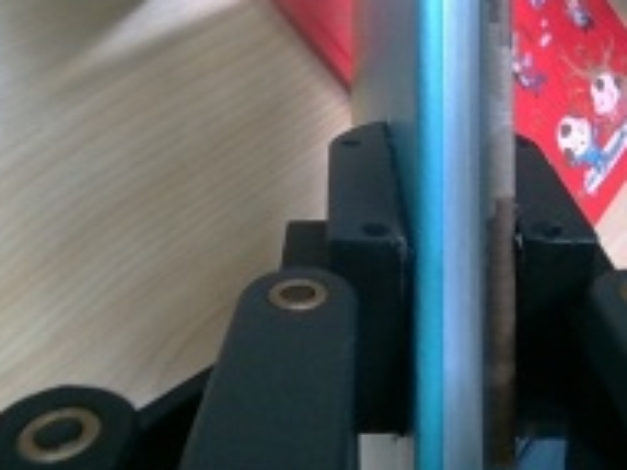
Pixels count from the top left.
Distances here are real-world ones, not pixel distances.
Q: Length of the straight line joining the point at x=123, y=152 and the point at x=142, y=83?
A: Around 32 mm, point to point.
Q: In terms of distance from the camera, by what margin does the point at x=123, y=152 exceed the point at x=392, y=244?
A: Around 237 mm deeper.
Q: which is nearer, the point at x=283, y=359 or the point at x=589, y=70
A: The point at x=283, y=359, it seems.
